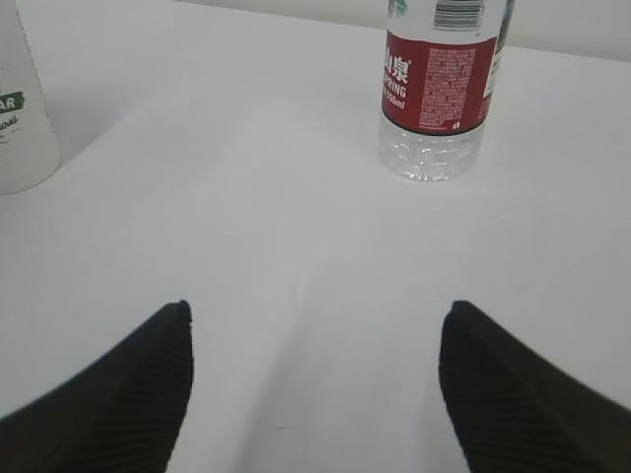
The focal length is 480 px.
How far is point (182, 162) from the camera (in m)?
0.323
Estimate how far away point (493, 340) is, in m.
0.094
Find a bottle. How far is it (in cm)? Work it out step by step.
Pixel: (446, 43)
Edge pixels: (384, 84), (492, 92)
Apparent size = sqrt((492 - 384)^2 + (92 - 84)^2) = 108 px
Actual size ≈ 5.9 cm
Distance = focal length * actual size / apparent size = 480 * 5.9 / 108 = 26.2 cm
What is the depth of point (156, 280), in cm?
25.2
